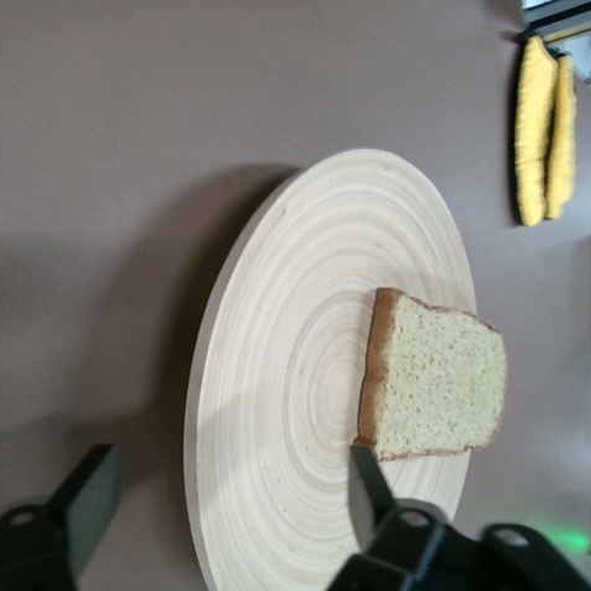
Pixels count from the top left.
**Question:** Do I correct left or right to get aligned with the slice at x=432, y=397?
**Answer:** right

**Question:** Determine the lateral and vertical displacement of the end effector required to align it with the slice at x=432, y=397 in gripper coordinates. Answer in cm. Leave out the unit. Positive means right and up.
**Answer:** (13.4, -2.4)

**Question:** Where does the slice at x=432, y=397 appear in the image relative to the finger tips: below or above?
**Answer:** above

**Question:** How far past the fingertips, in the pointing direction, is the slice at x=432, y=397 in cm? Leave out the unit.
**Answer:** 18.1

